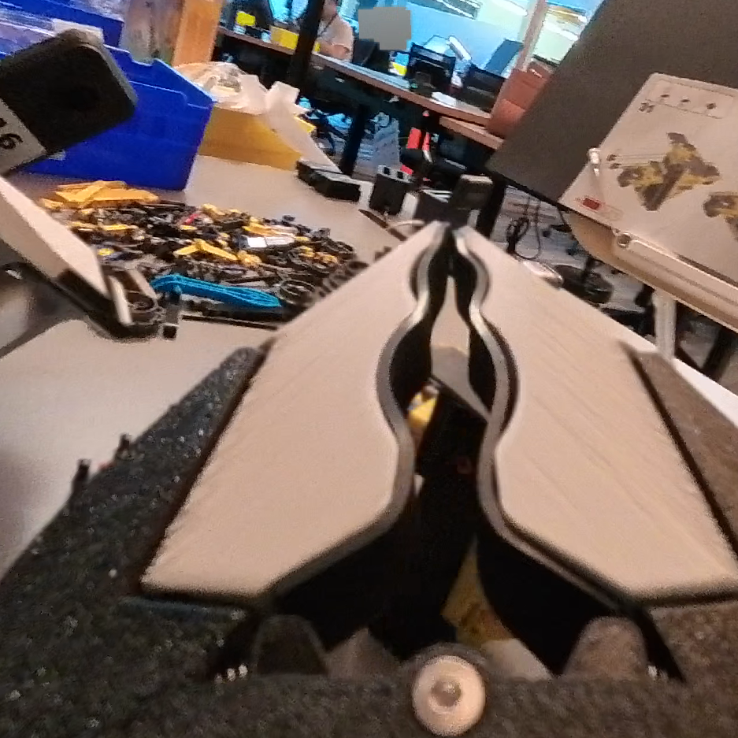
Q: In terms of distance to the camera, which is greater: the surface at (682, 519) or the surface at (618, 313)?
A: surface at (618, 313)
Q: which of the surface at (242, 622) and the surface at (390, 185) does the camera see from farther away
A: surface at (390, 185)
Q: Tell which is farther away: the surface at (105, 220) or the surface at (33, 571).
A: surface at (105, 220)
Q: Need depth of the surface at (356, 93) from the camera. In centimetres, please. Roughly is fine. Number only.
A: 306
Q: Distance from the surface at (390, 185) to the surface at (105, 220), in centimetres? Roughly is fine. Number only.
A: 41
